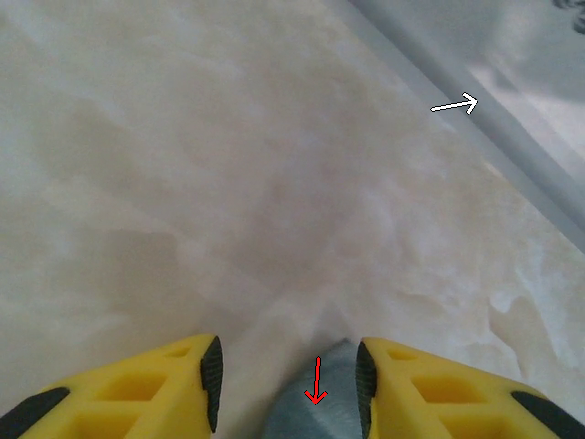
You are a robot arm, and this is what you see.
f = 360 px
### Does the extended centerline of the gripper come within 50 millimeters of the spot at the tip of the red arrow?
yes

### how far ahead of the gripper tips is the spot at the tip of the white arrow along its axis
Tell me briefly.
Roughly 96 millimeters ahead of the tips.

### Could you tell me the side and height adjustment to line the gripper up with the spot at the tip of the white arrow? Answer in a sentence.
Go 82 millimeters to the right and 51 millimeters up.

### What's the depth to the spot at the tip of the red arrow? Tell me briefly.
Maybe 106 millimeters.

